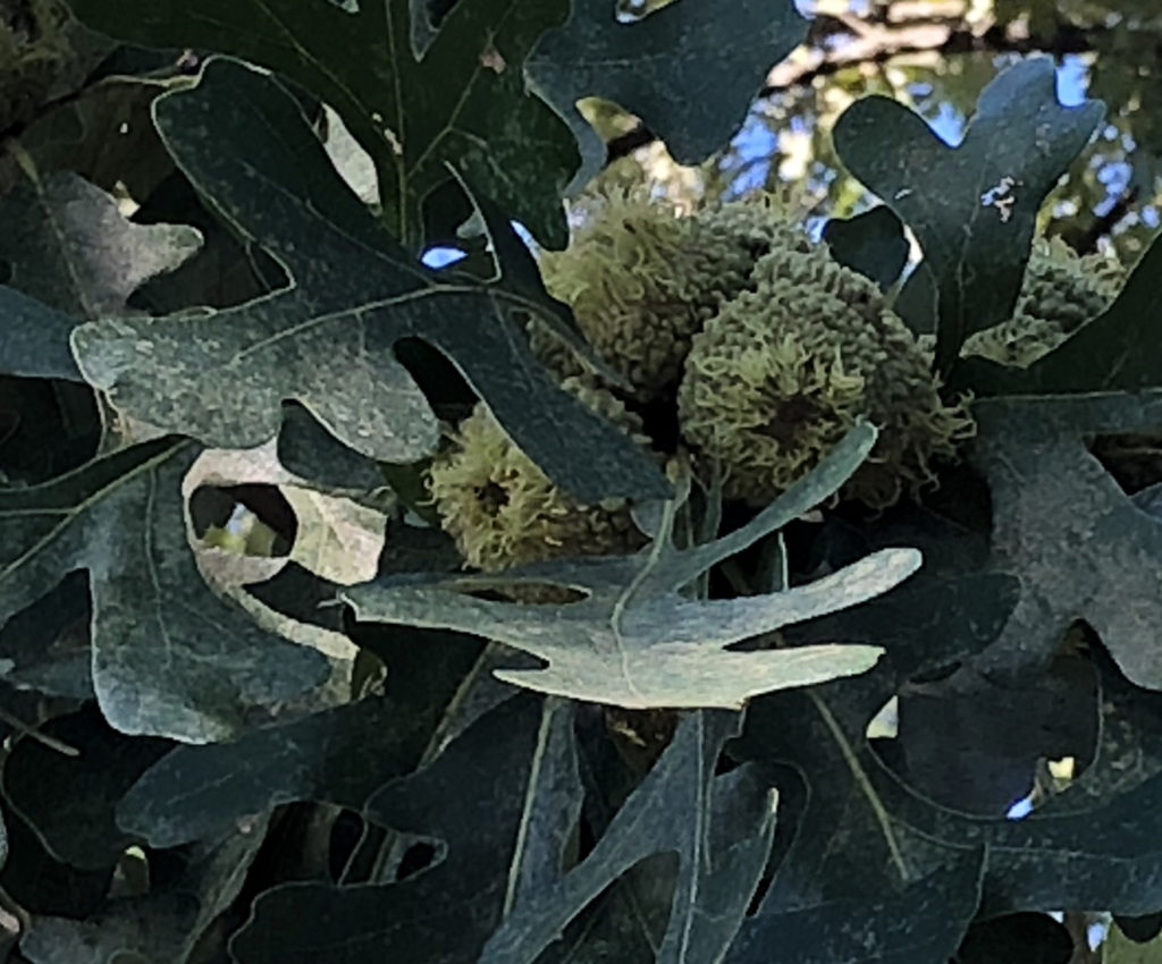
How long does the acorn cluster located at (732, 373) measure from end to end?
4.0 in
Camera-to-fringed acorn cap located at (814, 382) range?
19.1 in
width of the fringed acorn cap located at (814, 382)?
1.6 in
